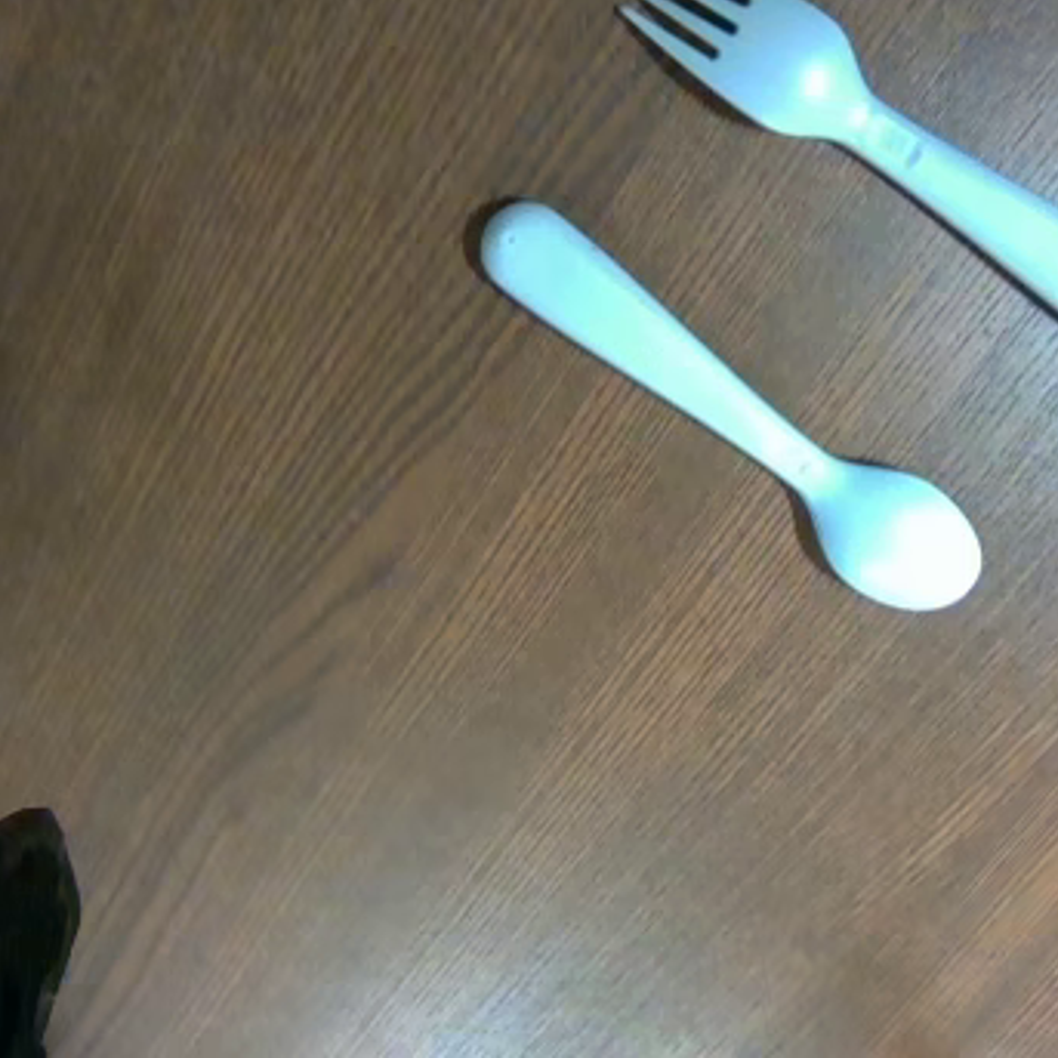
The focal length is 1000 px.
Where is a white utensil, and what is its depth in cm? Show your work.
Location: (896, 535)
Opposite edges: (481, 238), (966, 589)
Apparent size = sqrt((966 - 481)**2 + (589 - 238)**2) = 599 px
Physical size ~ 15.6 cm
Distance = focal length * physical size / apparent size = 1000 * 15.6 / 599 = 26.0 cm
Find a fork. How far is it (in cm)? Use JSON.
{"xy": [766, 50], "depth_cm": 22.0}
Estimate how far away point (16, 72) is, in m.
0.232
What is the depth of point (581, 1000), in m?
0.325
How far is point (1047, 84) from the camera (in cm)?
23.1
